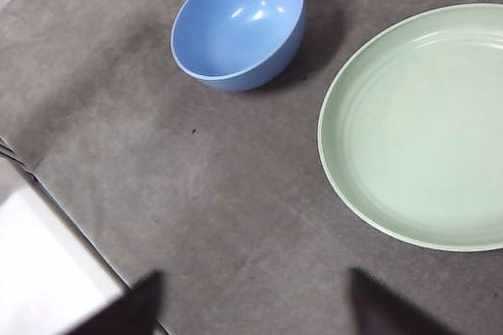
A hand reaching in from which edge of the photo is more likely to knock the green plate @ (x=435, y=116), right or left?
right
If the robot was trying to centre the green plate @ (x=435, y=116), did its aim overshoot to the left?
yes
